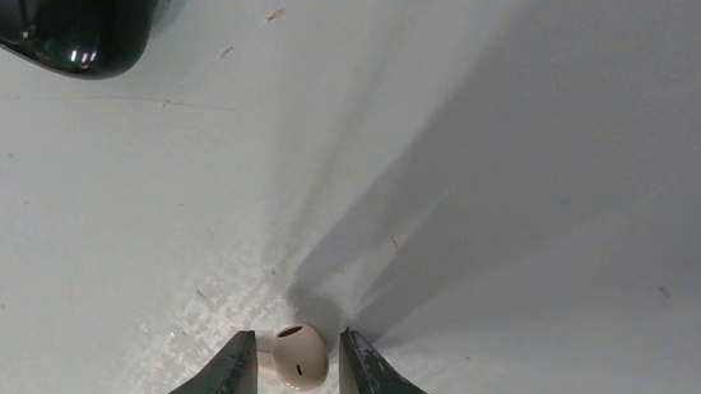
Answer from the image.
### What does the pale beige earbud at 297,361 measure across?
0.7 in

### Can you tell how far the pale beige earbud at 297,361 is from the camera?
6.0 in

